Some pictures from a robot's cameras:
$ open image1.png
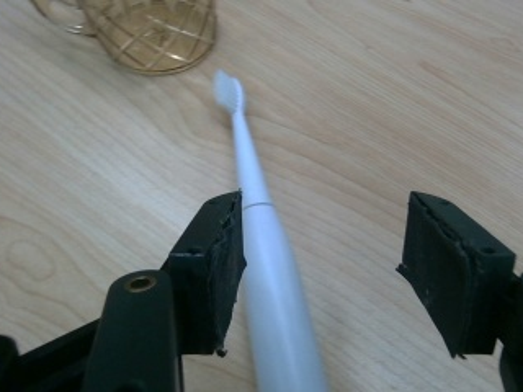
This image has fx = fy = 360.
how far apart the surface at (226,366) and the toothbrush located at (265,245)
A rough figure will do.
2 inches
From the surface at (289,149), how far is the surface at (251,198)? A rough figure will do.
2 inches
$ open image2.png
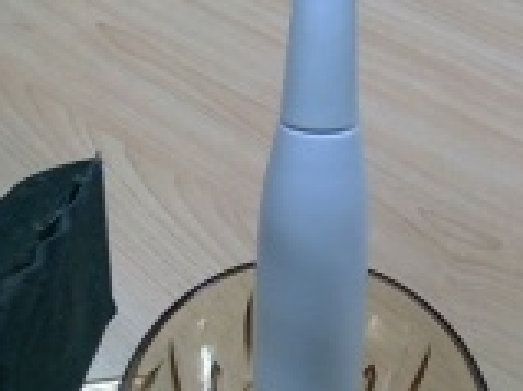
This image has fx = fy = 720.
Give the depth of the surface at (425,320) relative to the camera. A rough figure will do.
6 inches
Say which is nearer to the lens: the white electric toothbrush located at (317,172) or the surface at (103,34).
the white electric toothbrush located at (317,172)
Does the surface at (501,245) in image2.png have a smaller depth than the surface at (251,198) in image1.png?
no
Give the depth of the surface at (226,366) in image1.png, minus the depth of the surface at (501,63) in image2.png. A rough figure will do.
-9 inches
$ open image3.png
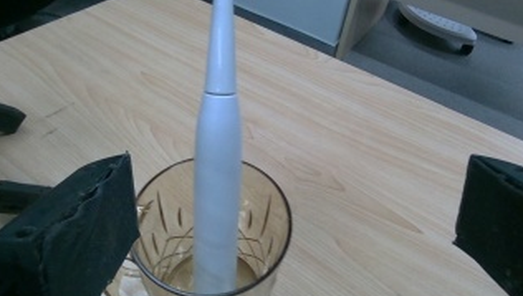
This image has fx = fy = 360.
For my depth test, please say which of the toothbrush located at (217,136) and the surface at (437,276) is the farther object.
the surface at (437,276)
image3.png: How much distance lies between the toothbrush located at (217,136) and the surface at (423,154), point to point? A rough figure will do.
10 inches
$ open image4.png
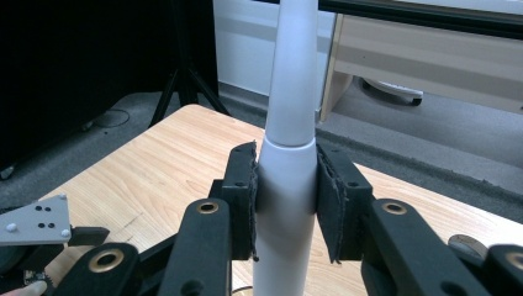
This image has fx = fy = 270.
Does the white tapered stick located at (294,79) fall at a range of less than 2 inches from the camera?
no
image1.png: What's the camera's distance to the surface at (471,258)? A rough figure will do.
3 inches
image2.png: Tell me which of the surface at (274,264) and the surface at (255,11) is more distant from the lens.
the surface at (255,11)
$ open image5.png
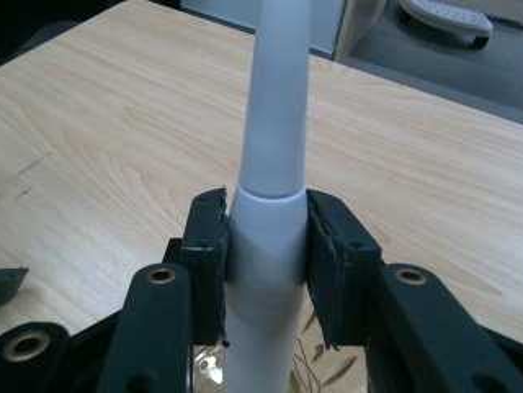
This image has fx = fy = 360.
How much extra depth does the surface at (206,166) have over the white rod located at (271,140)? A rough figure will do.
8 inches
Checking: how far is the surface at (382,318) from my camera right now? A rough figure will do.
3 inches
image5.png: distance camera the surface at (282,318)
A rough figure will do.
4 inches
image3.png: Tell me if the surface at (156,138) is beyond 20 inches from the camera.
no
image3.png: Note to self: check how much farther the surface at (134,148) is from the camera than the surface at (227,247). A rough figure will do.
6 inches
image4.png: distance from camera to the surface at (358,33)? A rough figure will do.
47 inches
